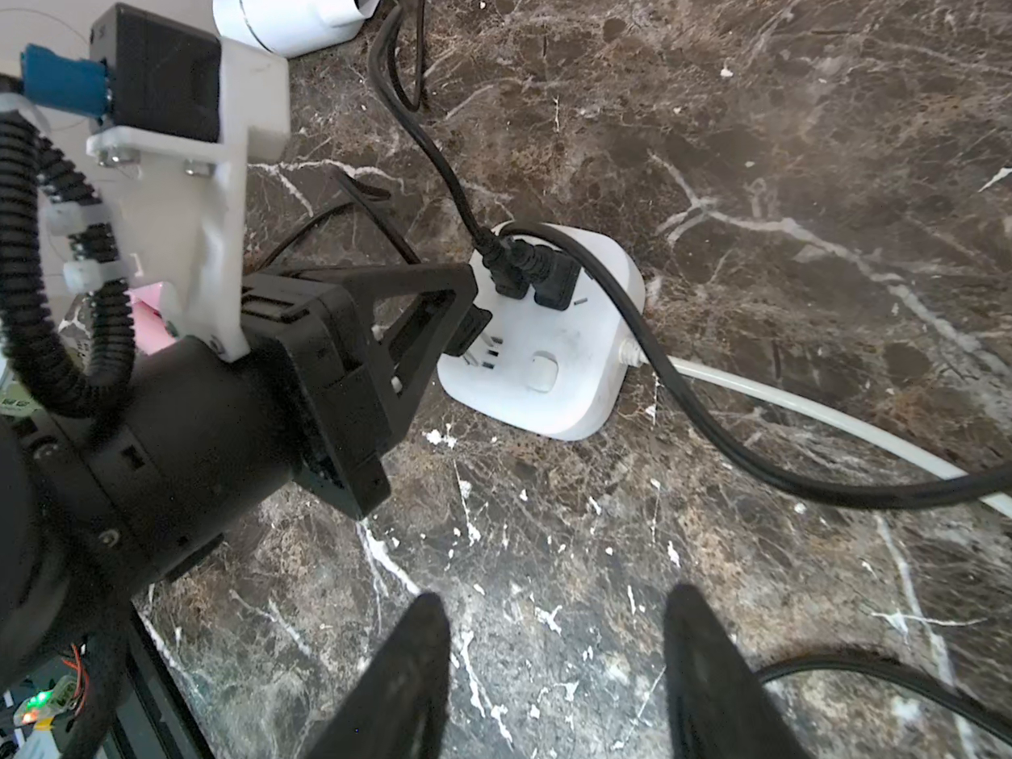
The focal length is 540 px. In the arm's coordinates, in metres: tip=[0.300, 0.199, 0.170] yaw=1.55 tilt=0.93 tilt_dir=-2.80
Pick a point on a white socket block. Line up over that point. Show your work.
White socket block: pixel (541, 373)
Where the gripper would land: (718, 579)
Error right in the image: about -0.068 m
Error up in the image: about 0.083 m
Image right, in the arm's axes = (cos(yaw), sin(yaw)) = (cos(1.55), sin(1.55)) = (0.021, 1.000)
Image up, in the arm's axes = (-sin(yaw), cos(yaw)) = (-1.000, 0.021)
Move = error right * image right + error up * image up = -0.068 * (0.021, 1.000) + 0.083 * (-1.000, 0.021) = (-0.084, -0.066) m
New position = tip + move = (0.300, 0.199) + (-0.084, -0.066) = (0.216, 0.133) m
Distance to move = sqrt((-0.084)^2 + (-0.066)^2) = 0.107 m
Lined up to begin with (within 0.02 m)? 0.107 >= 0.02, so no
